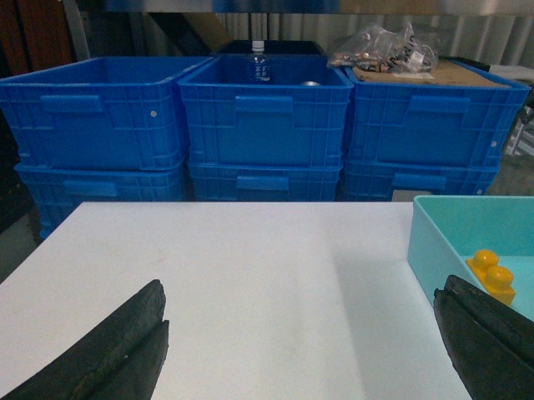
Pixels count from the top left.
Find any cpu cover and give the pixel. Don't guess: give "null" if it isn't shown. null
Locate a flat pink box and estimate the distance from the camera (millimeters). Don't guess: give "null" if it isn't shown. null
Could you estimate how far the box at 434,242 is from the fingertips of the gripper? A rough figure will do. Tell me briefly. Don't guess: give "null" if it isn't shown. Around 351 mm, I'd say.
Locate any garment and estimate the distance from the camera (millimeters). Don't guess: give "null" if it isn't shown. null
